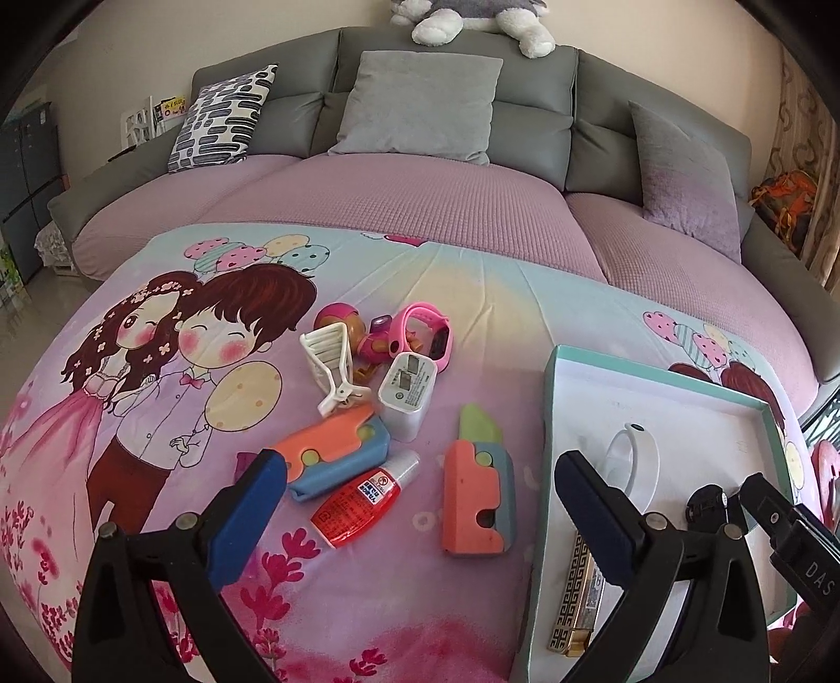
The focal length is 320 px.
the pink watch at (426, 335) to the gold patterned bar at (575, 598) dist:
21.5cm.
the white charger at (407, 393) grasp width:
3.1cm.
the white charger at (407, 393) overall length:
5.2cm.
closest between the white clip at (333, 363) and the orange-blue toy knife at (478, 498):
The orange-blue toy knife.
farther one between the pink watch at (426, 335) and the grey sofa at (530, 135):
The grey sofa.
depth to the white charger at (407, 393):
18.5cm.
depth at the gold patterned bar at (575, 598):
12.2cm.
